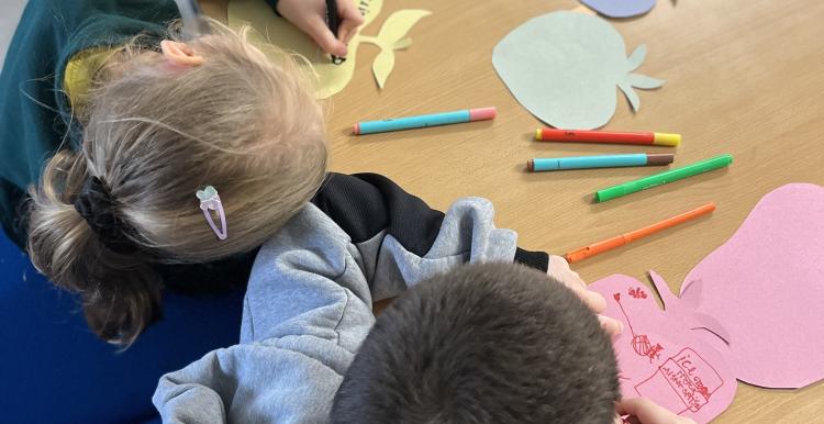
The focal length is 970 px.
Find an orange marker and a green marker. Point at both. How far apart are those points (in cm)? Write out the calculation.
Orange marker: at (636, 234), depth ≈ 89.7 cm
Green marker: at (664, 178), depth ≈ 92.7 cm
Gap in the image plane ≈ 6.3 cm
Depth gap = 92.7 − 89.7 = 3.0 cm
Straight-line distance = √(gap in the image plane² + depth gap²) = √(6.3² + 3.0²) = 7.0 cm
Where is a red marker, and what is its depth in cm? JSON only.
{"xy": [607, 137], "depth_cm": 94.6}
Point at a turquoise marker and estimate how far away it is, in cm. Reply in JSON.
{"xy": [425, 121], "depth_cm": 94.3}
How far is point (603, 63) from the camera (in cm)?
99.7
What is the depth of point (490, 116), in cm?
95.4
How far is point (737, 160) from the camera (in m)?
0.944
